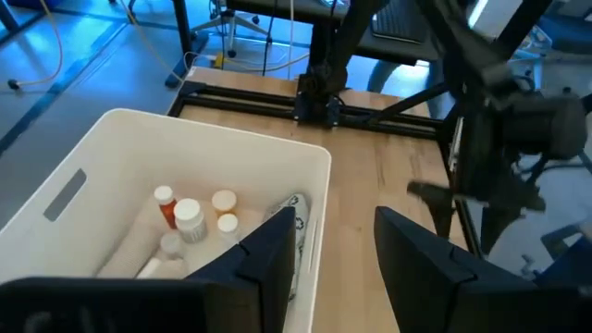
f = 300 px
Operator: As seen in the photo, which lies farther from the camera: pixel column 160, row 102 or pixel column 47, row 34?
Robot: pixel column 47, row 34
Operator: Please tell me the depth of pixel column 502, row 112 as seen from the camera.
Robot: 39 cm
Operator: For this image, determine the depth of pixel column 24, row 209.
Robot: 36 cm
Operator: 120 cm: is pixel column 155, row 99 farther than that from the camera? True or false?
Robot: true
Operator: How far apart, point to point, are pixel column 502, row 112 and pixel column 414, row 65?
Robot: 72 cm
